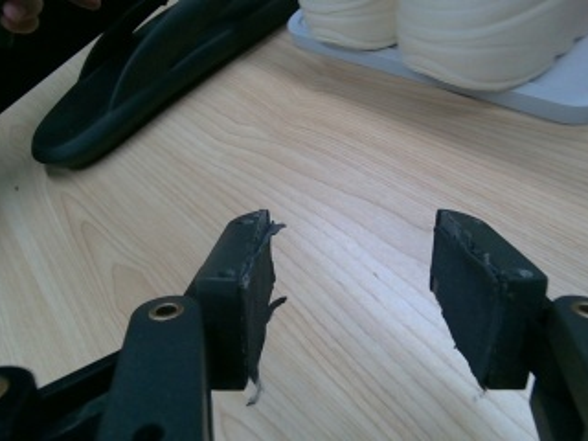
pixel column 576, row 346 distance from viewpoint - 5.8 cm.
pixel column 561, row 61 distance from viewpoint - 20.2 cm.
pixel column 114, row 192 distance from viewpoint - 30.3 cm.
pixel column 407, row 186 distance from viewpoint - 20.9 cm.
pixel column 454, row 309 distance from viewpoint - 9.0 cm.
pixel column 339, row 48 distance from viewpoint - 28.3 cm.
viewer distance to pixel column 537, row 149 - 19.2 cm.
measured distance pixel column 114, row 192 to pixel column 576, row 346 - 30.4 cm.
